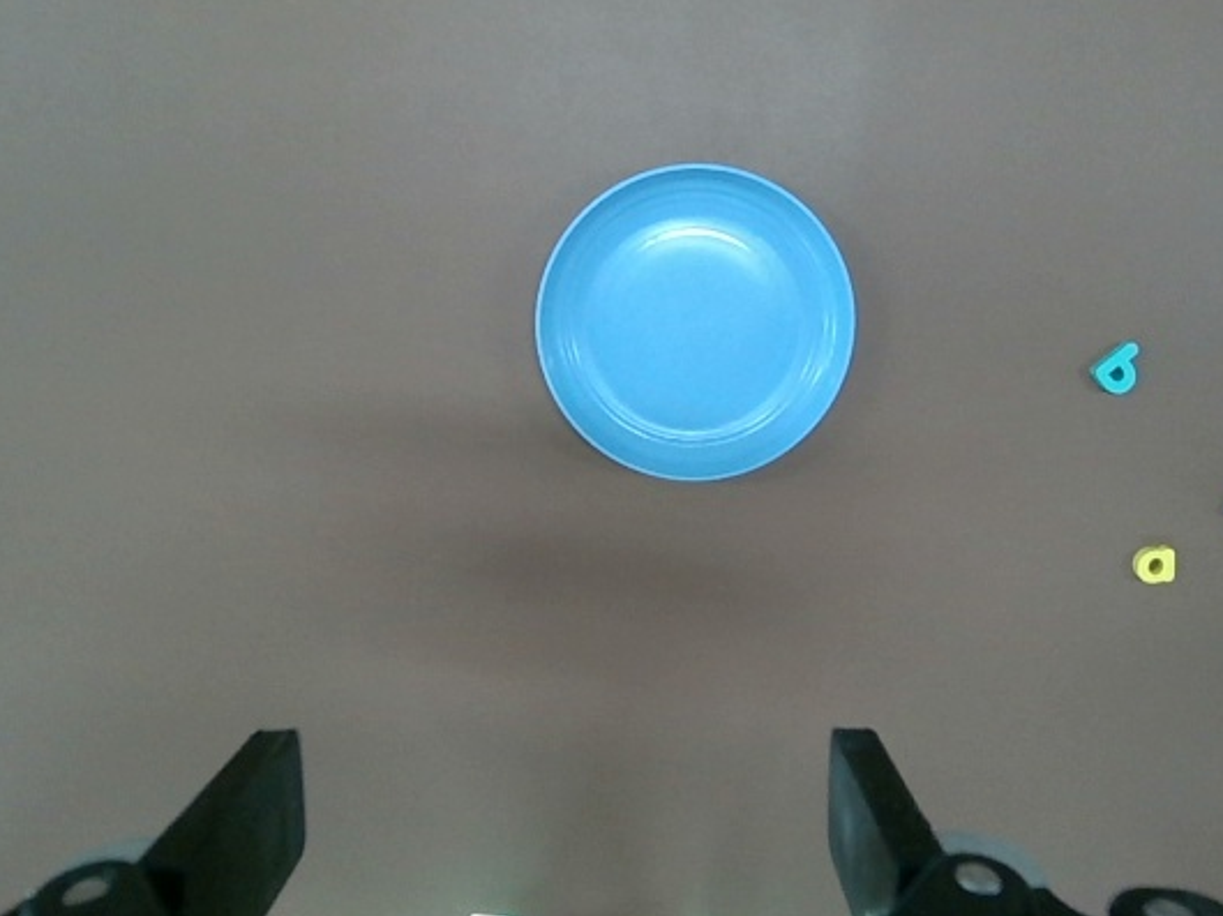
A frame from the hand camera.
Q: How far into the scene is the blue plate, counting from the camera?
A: 568 millimetres
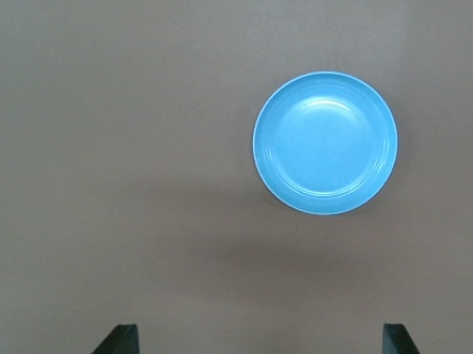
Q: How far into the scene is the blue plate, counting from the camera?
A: 581 millimetres
